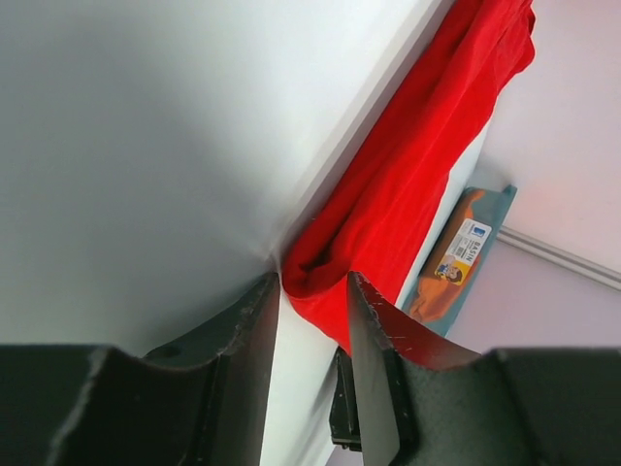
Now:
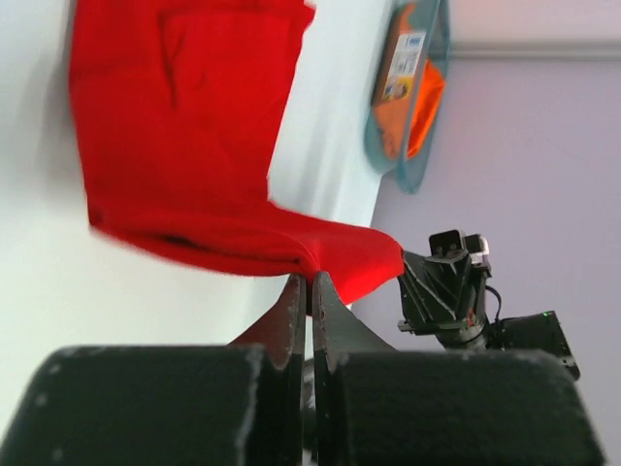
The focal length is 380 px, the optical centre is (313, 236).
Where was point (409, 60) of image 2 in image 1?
[470, 248]
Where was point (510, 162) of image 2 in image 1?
hidden
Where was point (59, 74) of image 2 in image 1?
hidden
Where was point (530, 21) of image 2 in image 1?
[576, 241]
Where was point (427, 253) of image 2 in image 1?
hidden
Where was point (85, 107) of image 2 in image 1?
hidden
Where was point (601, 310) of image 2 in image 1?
out of view
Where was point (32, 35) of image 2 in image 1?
hidden
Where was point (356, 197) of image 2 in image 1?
hidden
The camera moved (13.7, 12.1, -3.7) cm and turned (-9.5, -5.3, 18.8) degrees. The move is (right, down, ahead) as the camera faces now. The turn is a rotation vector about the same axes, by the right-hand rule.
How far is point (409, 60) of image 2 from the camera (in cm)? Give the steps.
In image 1: (470, 248)
Lens distortion: small
With the camera's turn undone = (470, 248) rotated by (9.5, 5.3, -18.8) degrees = (501, 124)
Parallax in x = 501 - 409 = 92 px
Pixels from centre = 501 - 313 = 188 px
Depth = (focal length * move right - pixels from centre * move ahead) / parallax = (380 * 13.7 - 188 * (-3.7)) / 92 = (5206 - (-695.6)) / 92 = 5901.6 / 92 = 64.1 cm
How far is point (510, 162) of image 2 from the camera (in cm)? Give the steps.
In image 1: hidden, so can't triangulate
Depth by eye ≈ 79.4 cm
